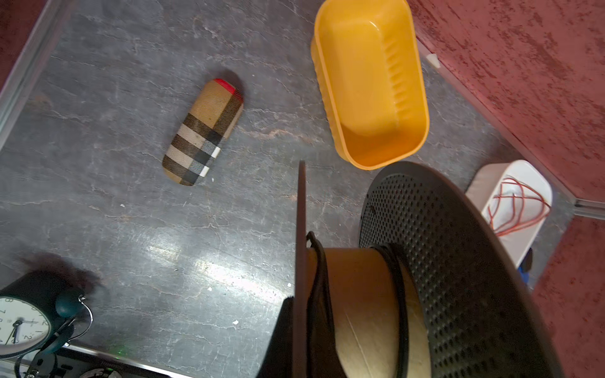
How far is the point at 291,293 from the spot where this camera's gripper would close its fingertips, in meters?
0.351

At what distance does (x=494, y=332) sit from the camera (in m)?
0.067

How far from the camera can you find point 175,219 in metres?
0.350

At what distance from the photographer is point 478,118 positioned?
0.467 meters

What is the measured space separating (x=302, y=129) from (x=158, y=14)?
0.262 m

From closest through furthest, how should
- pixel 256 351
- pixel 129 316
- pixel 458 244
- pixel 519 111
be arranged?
pixel 458 244 → pixel 129 316 → pixel 256 351 → pixel 519 111

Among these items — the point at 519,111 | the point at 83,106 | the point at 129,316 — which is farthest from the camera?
the point at 519,111

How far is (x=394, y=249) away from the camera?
13.5 centimetres

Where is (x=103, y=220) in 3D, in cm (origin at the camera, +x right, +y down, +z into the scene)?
(-30.2, 4.8, 32.7)

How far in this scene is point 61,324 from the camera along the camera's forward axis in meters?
0.295

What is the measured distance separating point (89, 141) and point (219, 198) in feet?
0.642

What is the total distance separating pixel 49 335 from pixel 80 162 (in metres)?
0.220

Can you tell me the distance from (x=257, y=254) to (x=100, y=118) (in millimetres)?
308

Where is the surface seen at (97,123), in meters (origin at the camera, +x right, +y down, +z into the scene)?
(-0.295, -0.087, 0.310)

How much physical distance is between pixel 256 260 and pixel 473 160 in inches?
20.16

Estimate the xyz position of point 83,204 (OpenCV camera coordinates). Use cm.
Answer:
(-32.4, 2.4, 31.8)

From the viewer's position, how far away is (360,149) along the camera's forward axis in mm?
400

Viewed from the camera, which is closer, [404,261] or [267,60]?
[404,261]

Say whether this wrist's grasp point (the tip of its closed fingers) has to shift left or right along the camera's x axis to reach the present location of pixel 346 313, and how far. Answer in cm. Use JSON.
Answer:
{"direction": "right", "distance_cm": 2.4}

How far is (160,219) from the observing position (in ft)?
1.133

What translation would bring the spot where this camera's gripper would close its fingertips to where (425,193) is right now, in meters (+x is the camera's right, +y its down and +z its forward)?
(0.064, -0.048, 0.014)

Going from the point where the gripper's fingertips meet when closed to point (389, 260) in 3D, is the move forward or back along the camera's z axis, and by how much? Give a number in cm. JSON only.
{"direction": "forward", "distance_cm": 3.2}

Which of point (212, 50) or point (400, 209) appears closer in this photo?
point (400, 209)

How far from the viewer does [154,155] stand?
0.332 meters

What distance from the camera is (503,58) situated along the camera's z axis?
14.58 inches

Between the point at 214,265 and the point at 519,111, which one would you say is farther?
the point at 519,111

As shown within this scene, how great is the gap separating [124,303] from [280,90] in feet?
1.375
